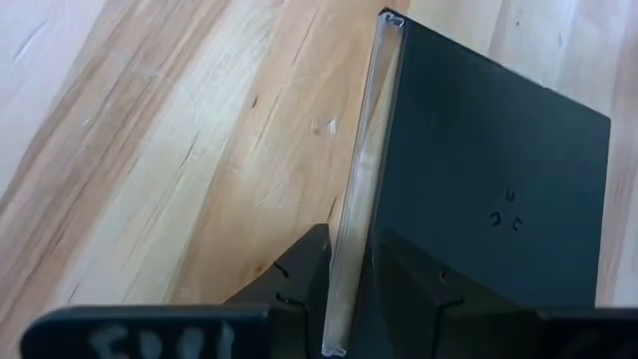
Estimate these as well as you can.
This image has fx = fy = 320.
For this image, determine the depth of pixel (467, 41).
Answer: 5.1 in
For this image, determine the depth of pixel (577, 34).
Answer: 6.0 in
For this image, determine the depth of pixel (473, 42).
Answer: 5.1 in
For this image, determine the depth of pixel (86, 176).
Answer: 3.2 in
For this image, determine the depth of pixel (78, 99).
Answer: 3.2 in
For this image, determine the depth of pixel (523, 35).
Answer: 5.5 in
